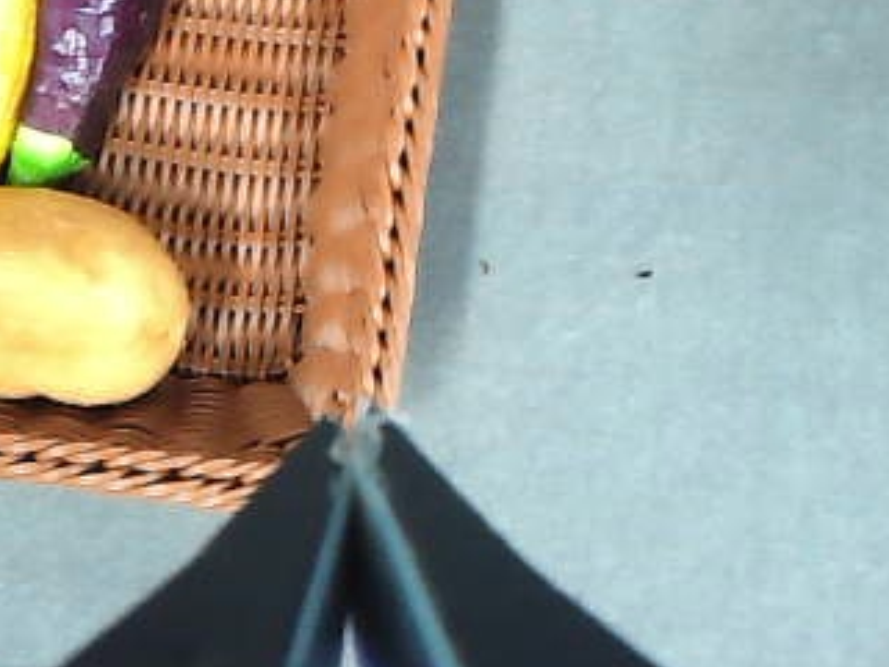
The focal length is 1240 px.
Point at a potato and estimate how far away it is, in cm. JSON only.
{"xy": [29, 291], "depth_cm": 34.9}
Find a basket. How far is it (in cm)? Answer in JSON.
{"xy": [270, 145], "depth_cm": 41.6}
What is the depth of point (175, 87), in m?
0.416
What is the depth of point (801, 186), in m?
0.422
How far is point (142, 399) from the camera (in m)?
0.385
